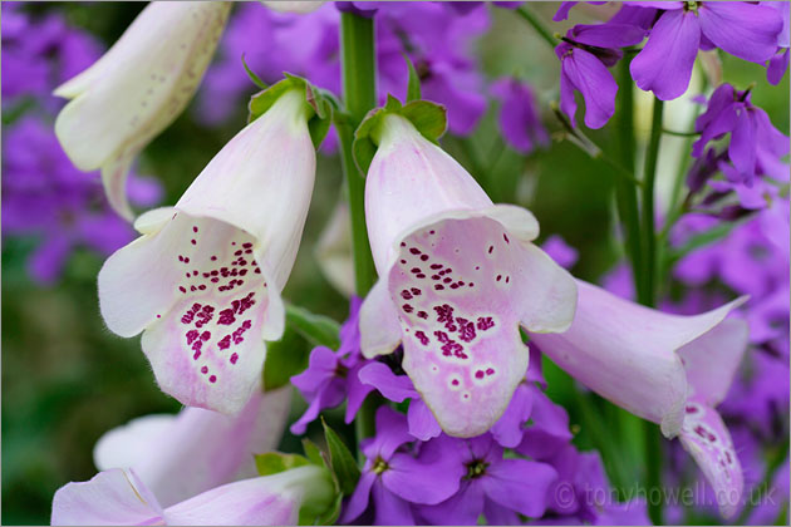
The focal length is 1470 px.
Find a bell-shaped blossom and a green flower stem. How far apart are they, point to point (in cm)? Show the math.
Bell-shaped blossom: at (217, 264), depth ≈ 22.5 cm
Green flower stem: at (357, 182), depth ≈ 25.1 cm
Offset in the image plane ≈ 2.5 cm
Depth offset = 25.1 − 22.5 = 2.6 cm
Total distance = √(offset in the image plane² + depth offset²) = √(2.5² + 2.6²) = 3.6 cm
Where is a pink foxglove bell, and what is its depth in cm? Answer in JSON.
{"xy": [453, 280], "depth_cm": 22.5}
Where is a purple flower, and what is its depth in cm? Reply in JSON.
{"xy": [489, 483], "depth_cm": 24.2}
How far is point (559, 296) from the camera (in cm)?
21.1
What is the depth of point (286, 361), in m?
0.26
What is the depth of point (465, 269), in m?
0.23
